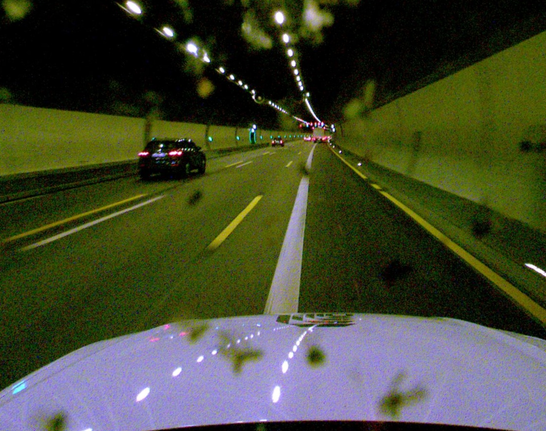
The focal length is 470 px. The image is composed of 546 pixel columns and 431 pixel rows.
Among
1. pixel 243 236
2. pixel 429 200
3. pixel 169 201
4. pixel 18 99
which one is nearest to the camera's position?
pixel 243 236

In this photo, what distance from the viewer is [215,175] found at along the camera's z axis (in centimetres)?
1993

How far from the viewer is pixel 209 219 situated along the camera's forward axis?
9144mm

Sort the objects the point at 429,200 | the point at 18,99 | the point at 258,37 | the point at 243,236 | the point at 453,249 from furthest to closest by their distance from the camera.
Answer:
the point at 258,37, the point at 18,99, the point at 429,200, the point at 243,236, the point at 453,249

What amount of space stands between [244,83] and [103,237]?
152ft

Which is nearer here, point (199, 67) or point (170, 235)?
point (170, 235)

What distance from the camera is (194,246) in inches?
273

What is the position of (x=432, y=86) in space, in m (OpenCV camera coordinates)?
(4.74, -3.74, 13.18)

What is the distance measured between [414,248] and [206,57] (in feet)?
101

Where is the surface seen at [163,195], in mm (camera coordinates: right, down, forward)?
(-2949, -608, 13330)

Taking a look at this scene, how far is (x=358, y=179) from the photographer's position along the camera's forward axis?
1684 centimetres

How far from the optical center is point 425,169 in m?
14.5

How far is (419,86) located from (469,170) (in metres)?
5.09

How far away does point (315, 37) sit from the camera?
23627mm

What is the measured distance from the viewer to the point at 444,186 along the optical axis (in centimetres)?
1209

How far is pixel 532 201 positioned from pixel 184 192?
30.6 ft

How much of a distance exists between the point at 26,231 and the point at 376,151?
20724 millimetres

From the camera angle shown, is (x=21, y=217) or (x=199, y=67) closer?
(x=21, y=217)

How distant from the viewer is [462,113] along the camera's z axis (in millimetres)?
11059

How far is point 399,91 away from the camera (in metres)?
18.0

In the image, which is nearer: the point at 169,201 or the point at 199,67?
the point at 169,201

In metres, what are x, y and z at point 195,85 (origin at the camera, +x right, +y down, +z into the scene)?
(-6.64, -11.30, 40.60)

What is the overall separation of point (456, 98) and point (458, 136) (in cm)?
96
